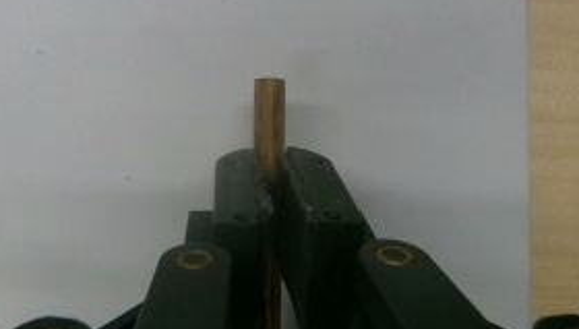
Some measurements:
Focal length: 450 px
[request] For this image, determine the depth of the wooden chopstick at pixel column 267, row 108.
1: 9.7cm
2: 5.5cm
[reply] 1
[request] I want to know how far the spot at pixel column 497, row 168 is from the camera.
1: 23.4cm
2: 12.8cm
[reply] 2
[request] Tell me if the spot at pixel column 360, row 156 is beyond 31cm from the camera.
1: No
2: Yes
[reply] 1
